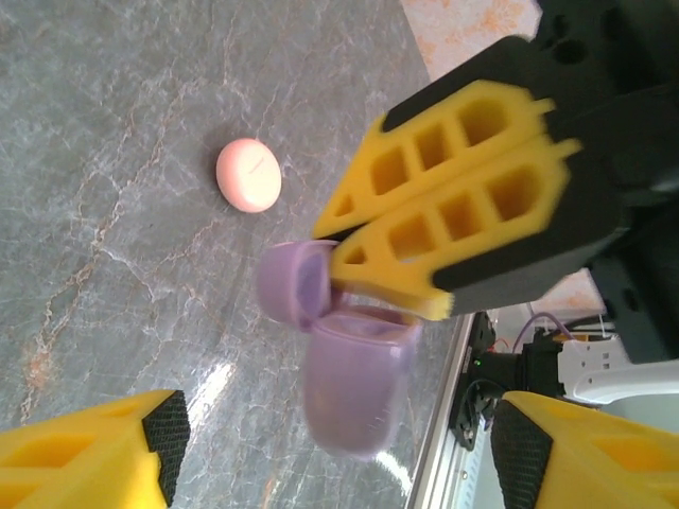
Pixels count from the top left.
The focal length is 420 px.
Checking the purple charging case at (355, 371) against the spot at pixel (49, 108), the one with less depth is the purple charging case at (355, 371).
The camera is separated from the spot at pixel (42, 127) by 8 inches.
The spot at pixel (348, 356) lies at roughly 3 inches from the camera.
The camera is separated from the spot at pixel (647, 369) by 15 inches.
